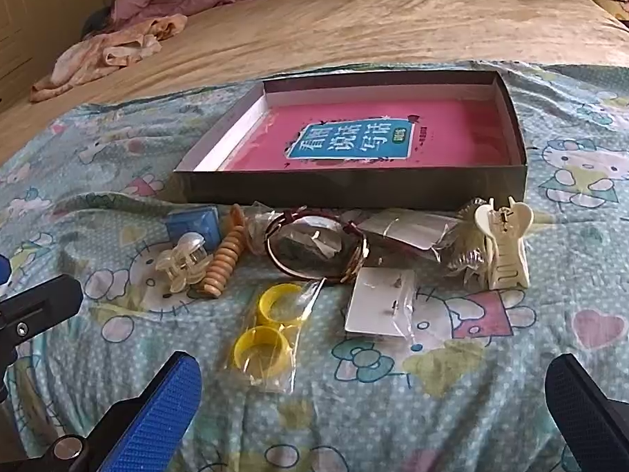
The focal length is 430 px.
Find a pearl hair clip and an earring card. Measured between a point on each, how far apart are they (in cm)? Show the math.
Pearl hair clip: at (183, 260), depth ≈ 29.7 cm
Earring card: at (383, 305), depth ≈ 27.0 cm
Gap across the image ≈ 15.2 cm
Depth gap = 29.7 − 27.0 = 2.7 cm
Total distance = √(gap across the image² + depth gap²) = √(15.2² + 2.7²) = 15.4 cm
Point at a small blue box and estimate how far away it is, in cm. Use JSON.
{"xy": [192, 223], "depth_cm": 31.3}
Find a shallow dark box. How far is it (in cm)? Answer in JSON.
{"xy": [349, 191], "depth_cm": 33.2}
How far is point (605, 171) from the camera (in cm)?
34.4
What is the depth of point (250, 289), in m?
0.296
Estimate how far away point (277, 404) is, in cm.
23.2
